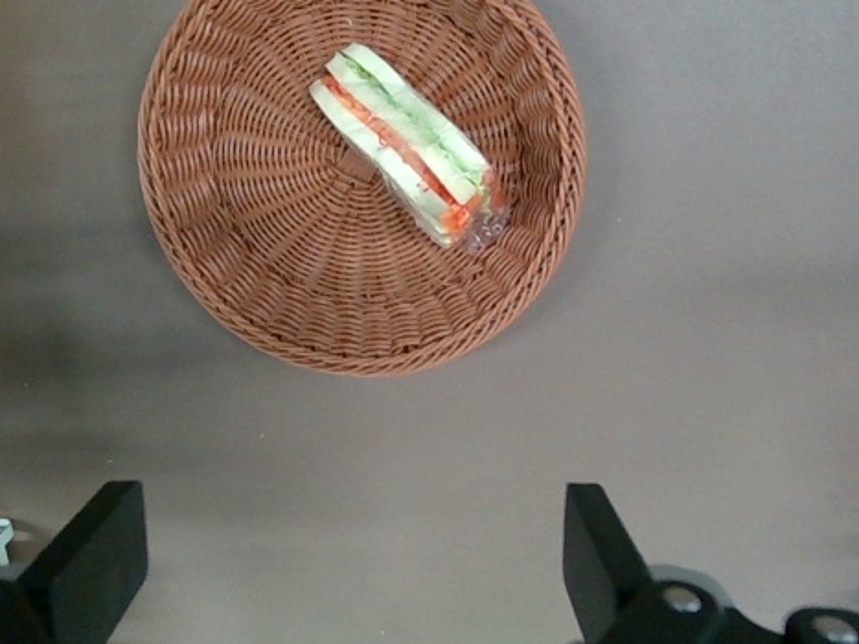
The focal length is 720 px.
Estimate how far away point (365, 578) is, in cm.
61.0
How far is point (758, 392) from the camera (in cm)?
54.4
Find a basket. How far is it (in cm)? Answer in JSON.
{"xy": [245, 240], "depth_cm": 53.5}
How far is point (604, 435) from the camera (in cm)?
56.1
